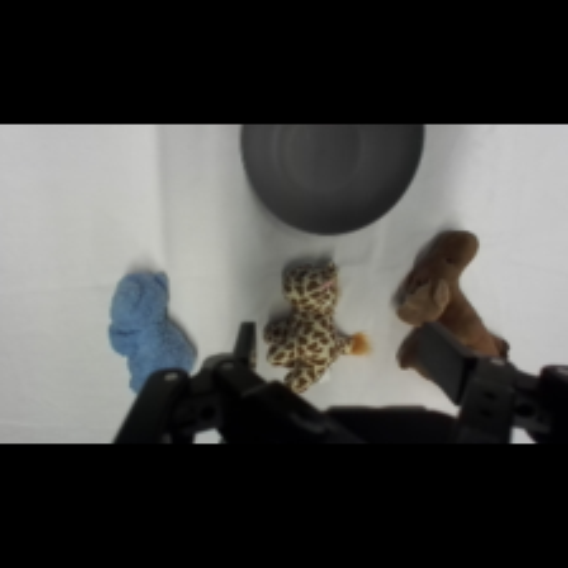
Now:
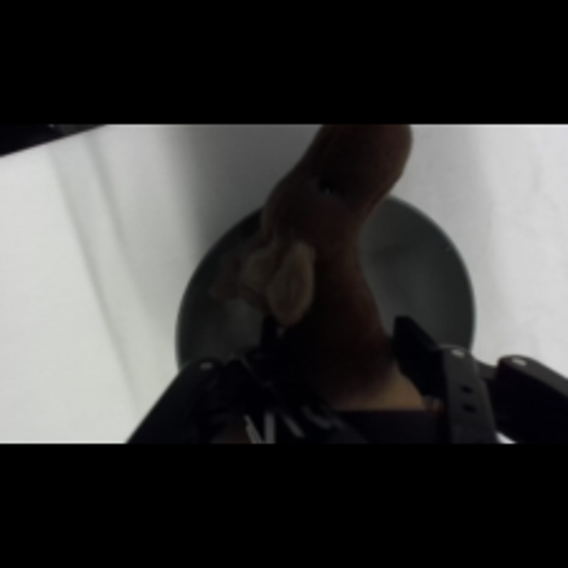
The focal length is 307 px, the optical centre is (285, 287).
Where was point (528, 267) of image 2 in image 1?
[466, 185]
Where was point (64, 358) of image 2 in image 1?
[151, 147]
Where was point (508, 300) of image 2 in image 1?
[445, 203]
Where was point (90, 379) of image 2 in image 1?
[164, 167]
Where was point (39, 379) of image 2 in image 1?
[130, 156]
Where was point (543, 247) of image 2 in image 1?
[481, 174]
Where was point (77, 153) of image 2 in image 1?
out of view
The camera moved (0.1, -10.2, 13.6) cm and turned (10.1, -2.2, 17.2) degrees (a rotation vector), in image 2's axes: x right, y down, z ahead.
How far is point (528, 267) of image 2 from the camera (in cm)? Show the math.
Same point in image 1: (466, 185)
Lens distortion: small
Without the rotation = (466, 185) rotated by (-10.1, 2.2, -17.2) degrees = (442, 192)
Shift in x = 442 − 528 = -86 px
Pixels from centre = 442 − 285 = 157 px
Depth = (focal length × move right − pixels from centre × move ahead) / shift = (307 × 0.1 − 157 × 13.6) / (-86) = (30.7 − 2135.2) / (-86) = -2104.5 / (-86) = 24.5 cm
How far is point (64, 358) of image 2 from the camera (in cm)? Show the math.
Same point in image 1: (151, 147)
Lens distortion: small
Without the rotation = (151, 147) rotated by (-10.1, 2.2, -17.2) degrees = (146, 249)
Shift in y = 249 − 358 = -109 px
Pixels from centre = 249 − 287 = -38 px
Depth = (focal length × move down − pixels from centre × move ahead) / shift = (307 × (-10.2) − (-38) × 13.6) / (-109) = (-3131.4 − (-516.8)) / (-109) = -2614.6 / (-109) = 24.0 cm
